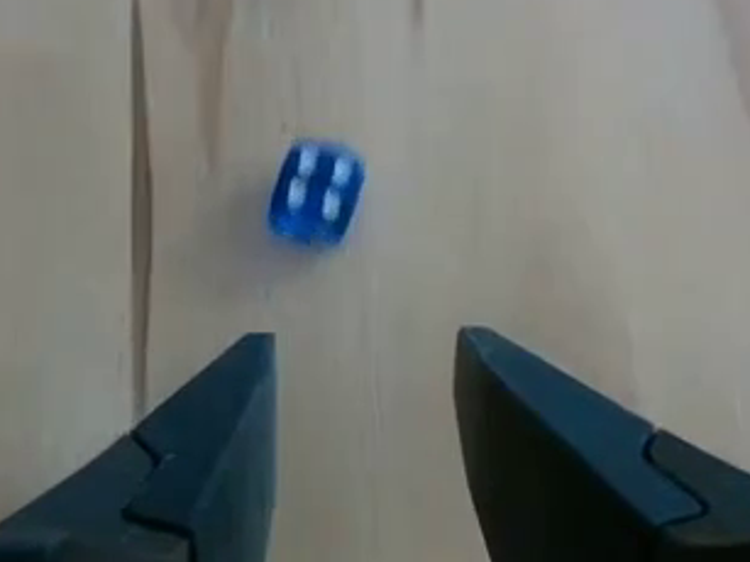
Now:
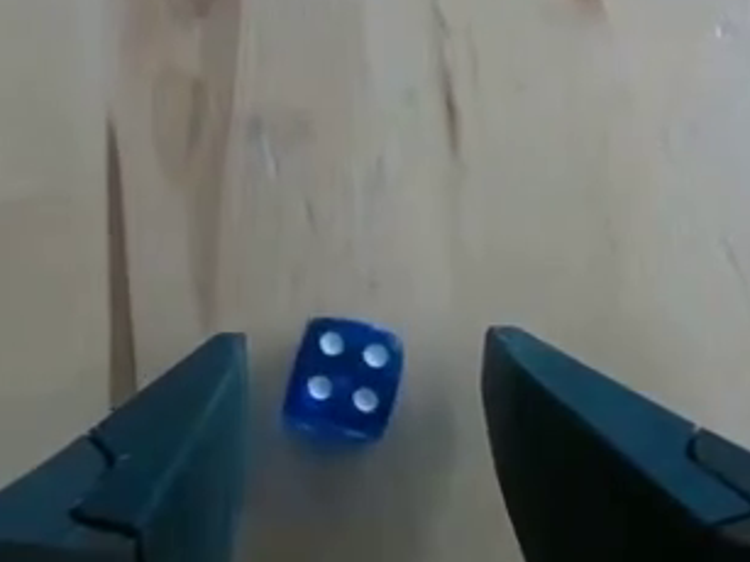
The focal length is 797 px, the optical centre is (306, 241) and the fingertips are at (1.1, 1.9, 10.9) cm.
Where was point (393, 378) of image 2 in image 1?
[353, 193]
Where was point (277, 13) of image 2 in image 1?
out of view
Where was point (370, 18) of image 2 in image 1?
out of view
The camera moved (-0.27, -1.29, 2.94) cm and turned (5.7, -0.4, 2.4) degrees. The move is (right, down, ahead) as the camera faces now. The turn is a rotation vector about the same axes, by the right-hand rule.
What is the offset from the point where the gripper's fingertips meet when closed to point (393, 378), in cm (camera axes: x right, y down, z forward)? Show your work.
Same point in image 1: (353, 193)
Lens distortion: small
With the camera's turn undone = (353, 193) rotated by (-5.7, 0.4, -2.4) degrees = (358, 270)
Parallax in y = 270 - 378 = -108 px
Pixels from centre = 270 - 241 = 29 px
Depth = (focal length * move down - pixels from centre * move ahead) / parallax = (797 * (-1.29) - 29 * 2.94) / (-108) = (-1028.13 - 85.26) / (-108) = -1113.39 / (-108) = 10.3 cm
Right of the camera = (x - centre x) * depth / focal length = (393 - 306) * 10.3 / 797 = 1.1 cm
Down from the camera = (y - centre y) * depth / focal length = (378 - 241) * 10.3 / 797 = 1.8 cm
From the fingertips = (right, down, depth) - fingertips = (1.1, 1.8, 10.3) - (1.1, 1.9, 10.9) = (0.0, -0.1, -0.6) cm
Between the fingers? yes
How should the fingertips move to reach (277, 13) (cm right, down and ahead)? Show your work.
Same point in image 1: out of view, so can't triangulate
Depth ~ 13.7 cm
Right of the camera = (x - centre x) * depth / focal length = (277 - 306) * 13.7 / 797 = -0.5 cm
Down from the camera = (y - centre y) * depth / focal length = (13 - 241) * 13.7 / 797 = -3.9 cm
From the fingertips = (right, down, depth) - fingertips = (-0.5, -3.9, 13.7) - (1.1, 1.9, 10.9) = (-1.6, -5.8, 2.8) cm
Between the fingers? no
